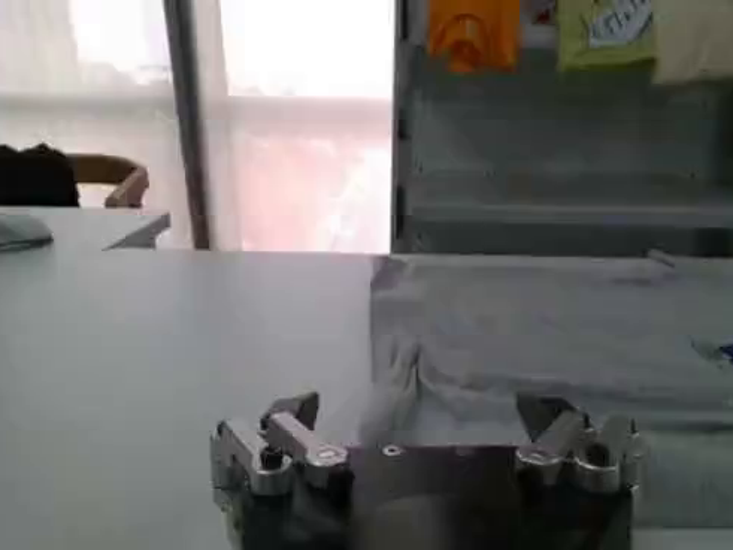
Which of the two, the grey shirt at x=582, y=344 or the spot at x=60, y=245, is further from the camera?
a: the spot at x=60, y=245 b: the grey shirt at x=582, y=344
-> a
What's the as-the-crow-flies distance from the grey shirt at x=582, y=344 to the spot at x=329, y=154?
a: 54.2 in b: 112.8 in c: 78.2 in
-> a
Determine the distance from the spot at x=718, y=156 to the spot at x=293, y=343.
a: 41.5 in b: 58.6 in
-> b
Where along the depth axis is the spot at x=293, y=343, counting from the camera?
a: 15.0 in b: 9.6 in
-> a
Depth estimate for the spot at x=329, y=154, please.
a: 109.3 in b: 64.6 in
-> b
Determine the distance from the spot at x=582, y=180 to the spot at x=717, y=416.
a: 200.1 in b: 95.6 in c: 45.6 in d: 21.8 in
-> c
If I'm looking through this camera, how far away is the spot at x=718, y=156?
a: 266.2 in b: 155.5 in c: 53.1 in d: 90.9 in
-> c
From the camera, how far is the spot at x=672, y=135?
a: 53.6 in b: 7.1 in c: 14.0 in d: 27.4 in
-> a
